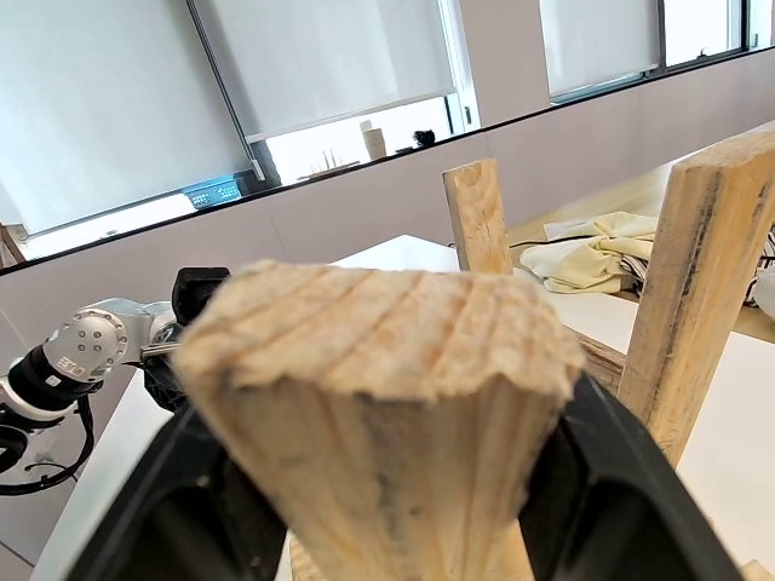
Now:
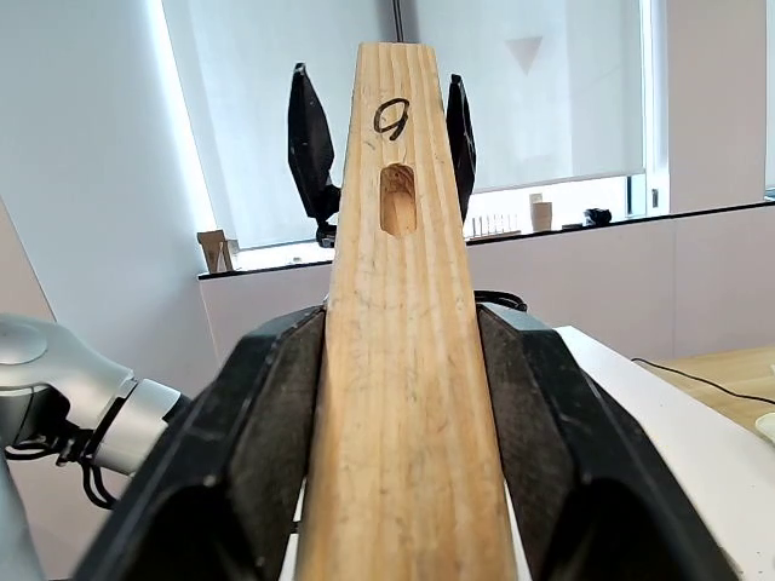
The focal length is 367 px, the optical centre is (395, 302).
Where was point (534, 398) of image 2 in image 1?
on the gripper
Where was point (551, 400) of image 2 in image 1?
on the gripper
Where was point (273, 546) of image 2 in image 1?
on the gripper
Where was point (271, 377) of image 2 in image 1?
on the gripper
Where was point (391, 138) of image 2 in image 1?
out of view
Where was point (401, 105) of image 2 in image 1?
out of view
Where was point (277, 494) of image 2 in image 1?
on the gripper
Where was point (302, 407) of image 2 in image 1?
on the gripper
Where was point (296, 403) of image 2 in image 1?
on the gripper
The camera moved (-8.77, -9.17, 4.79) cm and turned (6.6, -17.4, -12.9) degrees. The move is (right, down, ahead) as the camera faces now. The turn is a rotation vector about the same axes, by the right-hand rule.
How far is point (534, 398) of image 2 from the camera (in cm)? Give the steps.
In image 1: it moves with the camera, so can't triangulate
Estimated depth ~ 6.1 cm
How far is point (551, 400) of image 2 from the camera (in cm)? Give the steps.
In image 1: it moves with the camera, so can't triangulate
Estimated depth ~ 5.8 cm
